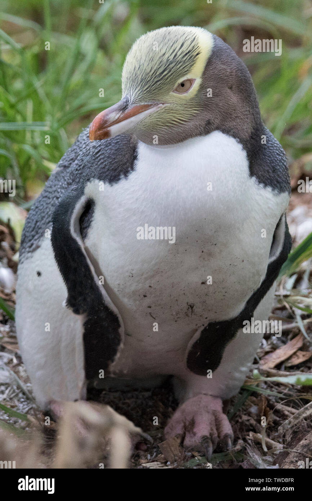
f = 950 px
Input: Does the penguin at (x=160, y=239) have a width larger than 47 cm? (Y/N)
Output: N
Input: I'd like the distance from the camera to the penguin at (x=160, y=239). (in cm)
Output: 89.5 cm.
